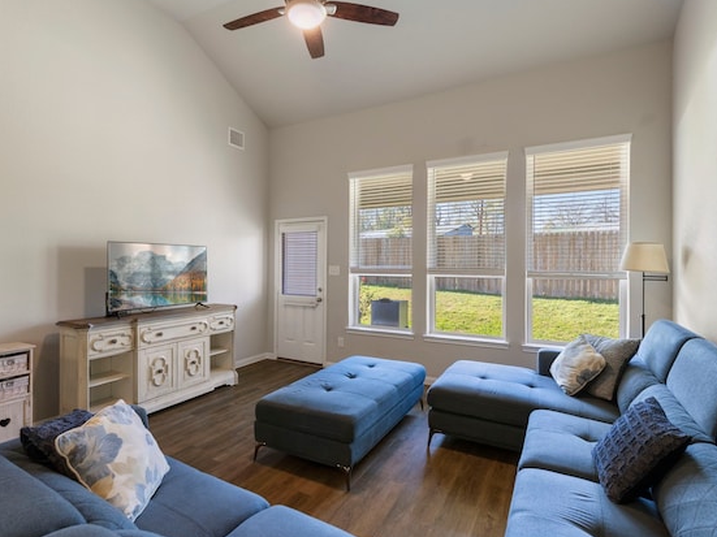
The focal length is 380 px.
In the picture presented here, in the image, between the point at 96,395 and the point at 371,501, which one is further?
the point at 96,395

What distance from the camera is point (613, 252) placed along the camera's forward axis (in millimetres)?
3684

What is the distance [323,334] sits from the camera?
201 inches

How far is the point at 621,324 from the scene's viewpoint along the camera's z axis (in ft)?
12.0

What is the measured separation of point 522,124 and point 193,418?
14.2 feet

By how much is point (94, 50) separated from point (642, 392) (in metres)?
5.08

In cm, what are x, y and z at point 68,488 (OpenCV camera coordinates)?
(-88, 67, 111)

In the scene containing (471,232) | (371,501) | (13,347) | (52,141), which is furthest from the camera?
(471,232)

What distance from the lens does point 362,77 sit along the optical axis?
172 inches

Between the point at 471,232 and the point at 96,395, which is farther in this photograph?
the point at 471,232

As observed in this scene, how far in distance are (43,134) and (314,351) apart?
3.71 meters

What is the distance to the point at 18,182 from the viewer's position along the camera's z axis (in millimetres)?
2978

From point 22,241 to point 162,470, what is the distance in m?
2.69

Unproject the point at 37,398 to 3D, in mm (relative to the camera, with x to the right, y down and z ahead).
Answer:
(-2751, 1112, 3125)

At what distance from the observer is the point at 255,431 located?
104 inches

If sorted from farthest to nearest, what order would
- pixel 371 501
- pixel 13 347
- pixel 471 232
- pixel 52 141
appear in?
1. pixel 471 232
2. pixel 52 141
3. pixel 13 347
4. pixel 371 501

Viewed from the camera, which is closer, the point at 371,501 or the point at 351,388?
the point at 371,501

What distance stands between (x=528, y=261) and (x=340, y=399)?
8.35ft

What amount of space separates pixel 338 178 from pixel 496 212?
201 centimetres

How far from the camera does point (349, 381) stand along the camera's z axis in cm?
295

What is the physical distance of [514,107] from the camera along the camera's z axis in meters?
4.01

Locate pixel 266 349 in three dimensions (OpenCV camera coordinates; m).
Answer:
(-1.36, 1.18, 5.52)

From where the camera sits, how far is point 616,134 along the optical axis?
3.61 meters
